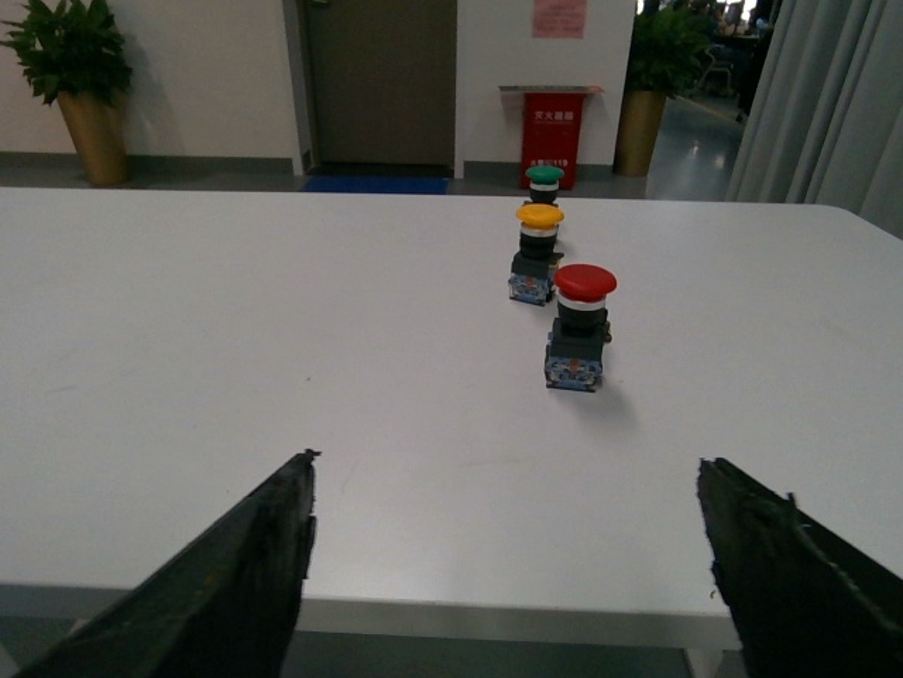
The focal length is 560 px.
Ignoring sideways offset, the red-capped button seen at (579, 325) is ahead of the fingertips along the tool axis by twenty-two centimetres.
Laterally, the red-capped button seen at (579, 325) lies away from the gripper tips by seven centimetres right.
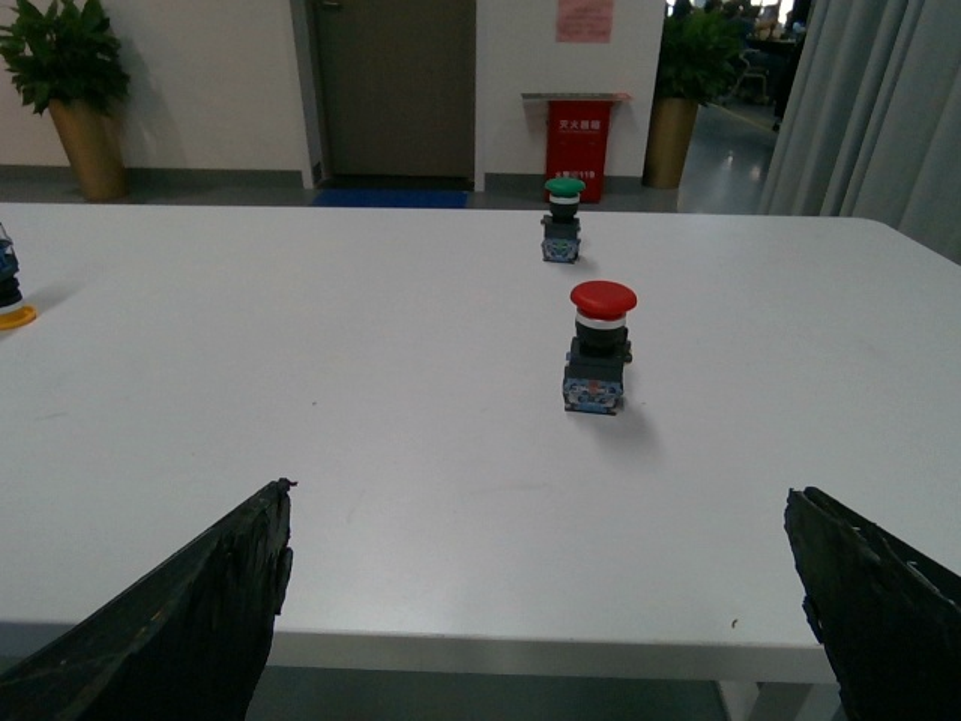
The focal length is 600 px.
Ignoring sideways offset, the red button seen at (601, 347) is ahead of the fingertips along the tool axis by twenty-three centimetres.
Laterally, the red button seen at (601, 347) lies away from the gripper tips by six centimetres right.
